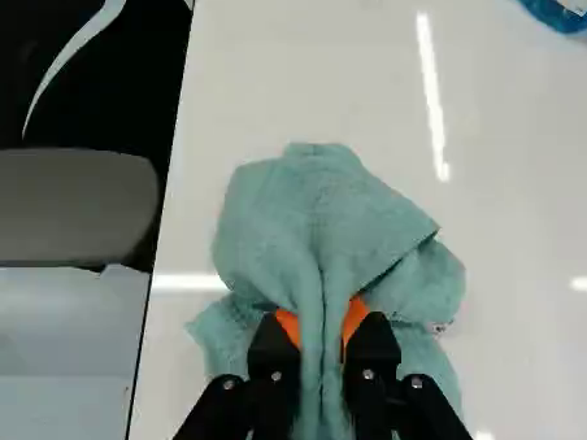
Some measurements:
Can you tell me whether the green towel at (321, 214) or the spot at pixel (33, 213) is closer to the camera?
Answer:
The green towel at (321, 214), by the look of it.
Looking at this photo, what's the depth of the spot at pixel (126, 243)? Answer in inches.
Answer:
The depth is 9.4 inches.
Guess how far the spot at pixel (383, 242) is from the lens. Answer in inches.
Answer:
That's 6.4 inches.
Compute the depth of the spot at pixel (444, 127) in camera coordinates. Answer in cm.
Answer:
Looks like 26.7 centimetres.
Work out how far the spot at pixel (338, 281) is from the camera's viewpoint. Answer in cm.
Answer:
Approximately 14.4 centimetres.
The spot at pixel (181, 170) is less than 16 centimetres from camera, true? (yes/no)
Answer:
no
